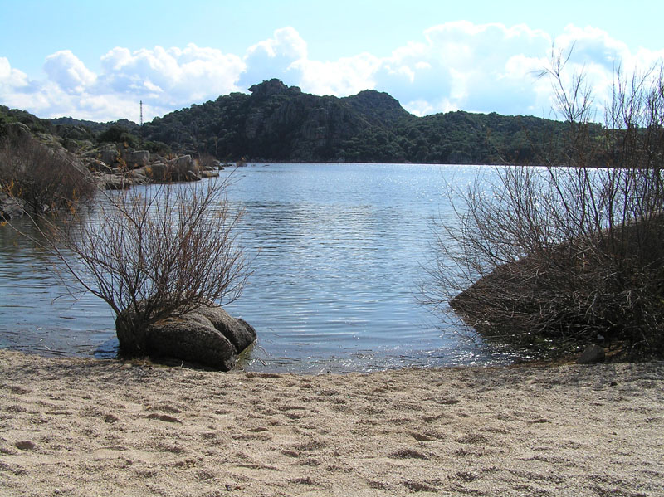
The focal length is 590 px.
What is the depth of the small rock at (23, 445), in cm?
457.0
